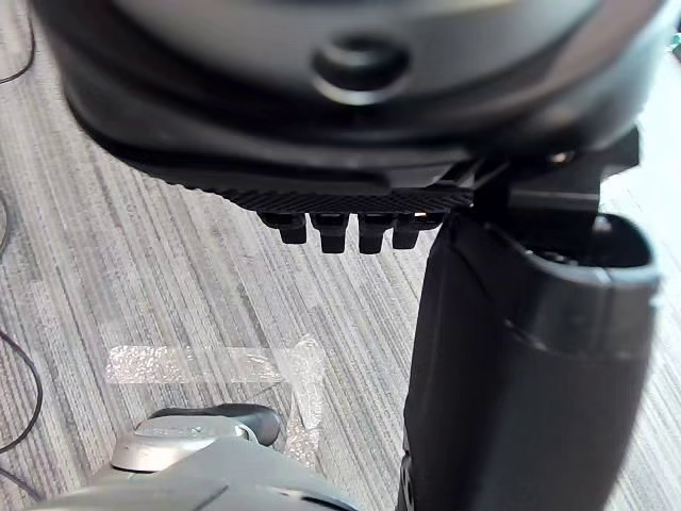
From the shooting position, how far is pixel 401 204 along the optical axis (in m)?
0.057

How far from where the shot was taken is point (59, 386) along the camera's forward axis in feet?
1.722

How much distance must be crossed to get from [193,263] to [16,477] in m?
0.433

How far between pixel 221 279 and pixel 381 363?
35.8 centimetres

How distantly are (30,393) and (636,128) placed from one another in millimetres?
773

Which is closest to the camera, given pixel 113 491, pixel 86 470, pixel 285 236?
pixel 285 236

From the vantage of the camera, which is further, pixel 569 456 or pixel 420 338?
pixel 420 338

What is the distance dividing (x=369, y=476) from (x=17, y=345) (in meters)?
0.654

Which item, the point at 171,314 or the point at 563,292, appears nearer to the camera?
the point at 563,292

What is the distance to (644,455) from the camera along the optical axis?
717 millimetres

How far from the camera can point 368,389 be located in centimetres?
63.7

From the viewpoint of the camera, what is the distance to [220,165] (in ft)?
0.151

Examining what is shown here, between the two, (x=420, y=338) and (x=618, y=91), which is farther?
(x=420, y=338)

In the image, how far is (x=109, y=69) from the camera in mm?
41

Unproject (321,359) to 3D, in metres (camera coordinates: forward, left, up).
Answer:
(0.622, 0.064, -0.170)

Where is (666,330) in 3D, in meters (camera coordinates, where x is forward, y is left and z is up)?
(0.830, -0.823, -0.153)

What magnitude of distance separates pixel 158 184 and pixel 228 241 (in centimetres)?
17.1

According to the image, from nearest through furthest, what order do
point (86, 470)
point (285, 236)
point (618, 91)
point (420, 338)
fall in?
point (618, 91) < point (420, 338) < point (285, 236) < point (86, 470)

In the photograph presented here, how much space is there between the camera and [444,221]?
62mm

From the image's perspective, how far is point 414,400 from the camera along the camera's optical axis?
6.9 centimetres

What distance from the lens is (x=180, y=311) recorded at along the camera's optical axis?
1.907 feet

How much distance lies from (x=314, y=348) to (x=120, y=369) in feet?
1.094

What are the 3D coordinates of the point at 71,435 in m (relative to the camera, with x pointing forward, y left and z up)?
(0.518, 0.467, -0.270)
